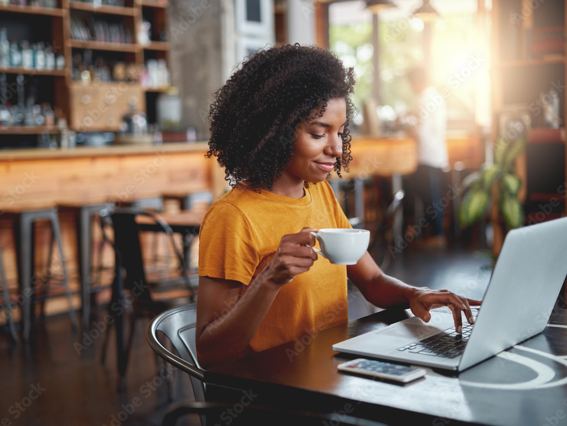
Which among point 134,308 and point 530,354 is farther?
point 134,308

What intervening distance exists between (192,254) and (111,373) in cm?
209

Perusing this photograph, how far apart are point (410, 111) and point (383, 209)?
4.77ft

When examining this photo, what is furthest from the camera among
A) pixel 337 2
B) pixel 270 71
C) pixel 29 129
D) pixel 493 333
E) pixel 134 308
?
pixel 337 2

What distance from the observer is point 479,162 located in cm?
887

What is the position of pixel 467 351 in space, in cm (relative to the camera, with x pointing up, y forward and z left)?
(-20, 96, -27)

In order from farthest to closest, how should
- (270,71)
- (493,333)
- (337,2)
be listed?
(337,2) → (270,71) → (493,333)

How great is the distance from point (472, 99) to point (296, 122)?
29.8 feet

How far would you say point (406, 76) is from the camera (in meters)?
7.07

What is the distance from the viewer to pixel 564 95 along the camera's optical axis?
413 centimetres

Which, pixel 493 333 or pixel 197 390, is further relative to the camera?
pixel 197 390

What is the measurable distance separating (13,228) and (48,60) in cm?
281

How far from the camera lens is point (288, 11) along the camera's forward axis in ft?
29.5

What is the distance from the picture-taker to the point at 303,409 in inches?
36.9

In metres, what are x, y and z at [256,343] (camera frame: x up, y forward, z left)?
(-0.26, 1.32, 0.05)

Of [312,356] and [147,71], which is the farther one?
[147,71]

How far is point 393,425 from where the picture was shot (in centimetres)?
86

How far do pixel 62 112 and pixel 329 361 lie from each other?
6167 mm

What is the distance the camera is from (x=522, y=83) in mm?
4619

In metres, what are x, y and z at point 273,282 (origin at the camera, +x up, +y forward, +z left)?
(-0.12, 1.12, 0.02)

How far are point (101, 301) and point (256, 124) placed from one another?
3.66 meters

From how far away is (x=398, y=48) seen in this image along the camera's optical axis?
1500cm

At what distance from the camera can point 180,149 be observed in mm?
4968
